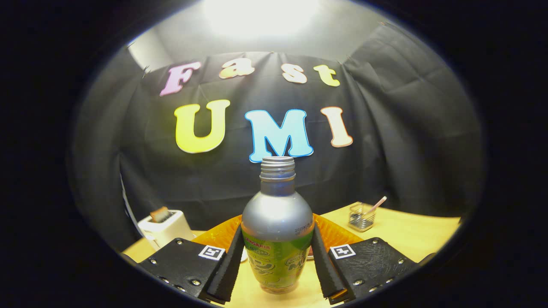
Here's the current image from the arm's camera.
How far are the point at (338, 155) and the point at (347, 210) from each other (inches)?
13.4 in
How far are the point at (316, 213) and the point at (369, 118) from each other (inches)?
32.1 in
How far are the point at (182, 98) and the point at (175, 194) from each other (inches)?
23.3 in
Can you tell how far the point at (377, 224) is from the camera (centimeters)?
36.2 cm
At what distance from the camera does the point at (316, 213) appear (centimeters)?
66.9 cm
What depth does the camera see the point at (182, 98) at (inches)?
22.6 in
